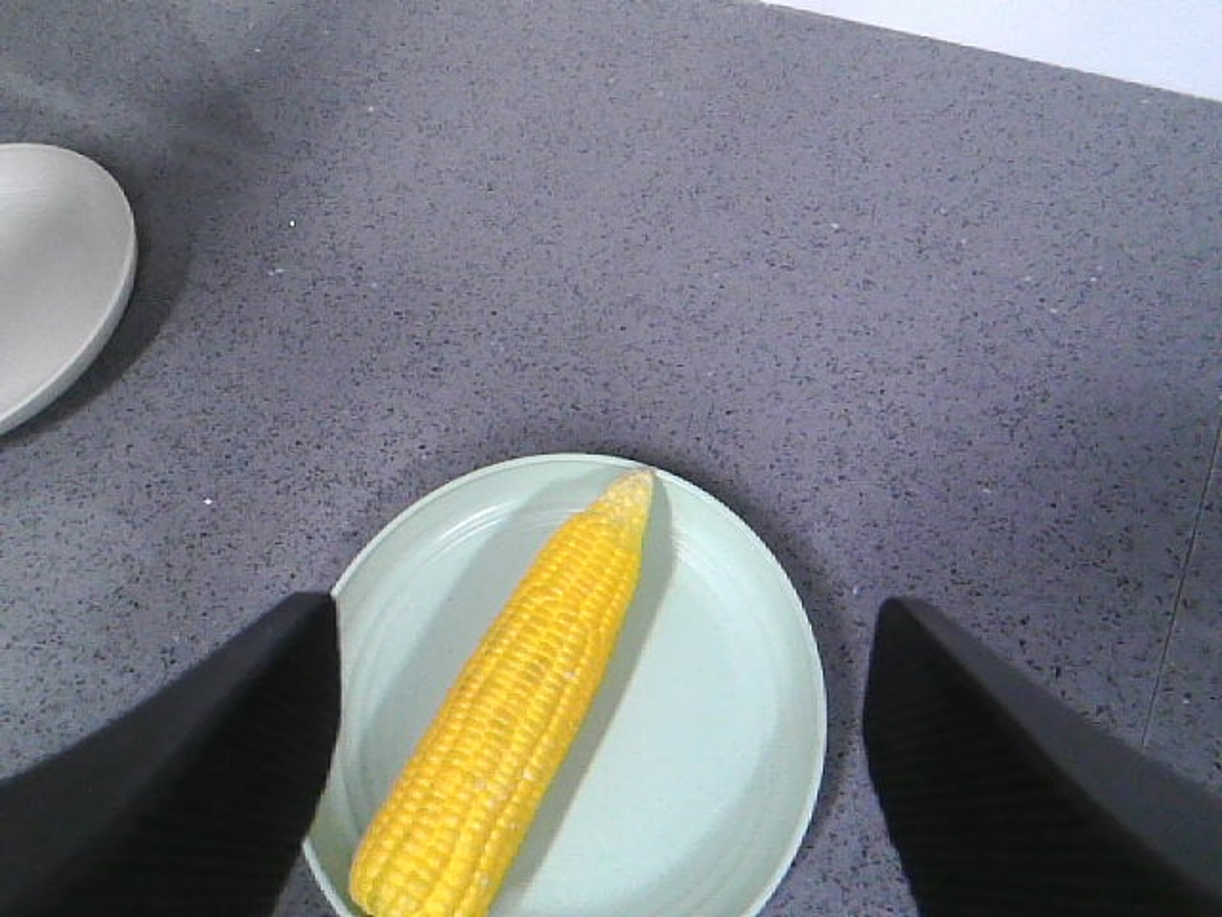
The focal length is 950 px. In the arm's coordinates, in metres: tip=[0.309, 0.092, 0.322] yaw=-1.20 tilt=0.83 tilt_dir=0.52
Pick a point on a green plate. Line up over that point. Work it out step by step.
Green plate: pixel (676, 810)
Where the gripper would land: (700, 812)
Offset right in the image: about -0.009 m
Offset up in the image: about 0.000 m
Image right, in the arm's axes = (cos(yaw), sin(yaw)) = (cos(-1.20), sin(-1.20)) = (0.362, -0.932)
Image up, in the arm's axes = (-sin(yaw), cos(yaw)) = (0.932, 0.362)
Move = offset right * image right + offset up * image up = -0.009 * (0.362, -0.932) + 0.000 * (0.932, 0.362) = (-0.003, 0.008) m
New position = tip + move = (0.309, 0.092) + (-0.003, 0.008) = (0.306, 0.100) m
Distance to move = sqrt((-0.003)^2 + 0.008^2) = 0.009 m
Lined up to begin with (within 0.02 m)? 0.009 < 0.02, so yes
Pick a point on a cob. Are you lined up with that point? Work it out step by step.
Cob: pixel (443, 839)
Where the gripper would land: (700, 812)
Offset right in the image: about -0.080 m
Offset up in the image: about -0.012 m
Image right, in the arm's axes = (cos(yaw), sin(yaw)) = (cos(-1.20), sin(-1.20)) = (0.362, -0.932)
Image up, in the arm's axes = (-sin(yaw), cos(yaw)) = (0.932, 0.362)
Move = offset right * image right + offset up * image up = -0.080 * (0.362, -0.932) + (-0.012) * (0.932, 0.362) = (-0.040, 0.070) m
New position = tip + move = (0.309, 0.092) + (-0.040, 0.070) = (0.269, 0.162) m
Distance to move = sqrt((-0.040)^2 + 0.070^2) = 0.081 m
Lined up (within 0.02 m)? 0.081 >= 0.02, so no
